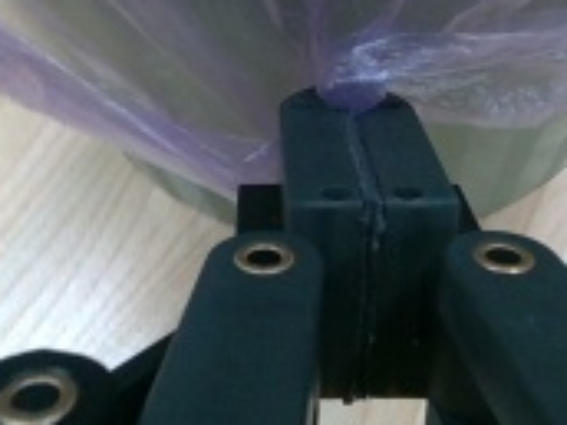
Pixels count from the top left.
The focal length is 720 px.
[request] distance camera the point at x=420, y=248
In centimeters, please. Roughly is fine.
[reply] 8 centimeters
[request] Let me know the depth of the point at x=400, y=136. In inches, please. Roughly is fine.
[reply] 4 inches
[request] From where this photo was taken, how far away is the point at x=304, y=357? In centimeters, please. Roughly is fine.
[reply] 6 centimeters
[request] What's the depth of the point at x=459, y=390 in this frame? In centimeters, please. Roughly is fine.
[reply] 8 centimeters
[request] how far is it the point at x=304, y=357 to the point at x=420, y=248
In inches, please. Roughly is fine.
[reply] 1 inch
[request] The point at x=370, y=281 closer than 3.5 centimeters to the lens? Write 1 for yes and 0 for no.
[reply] 0
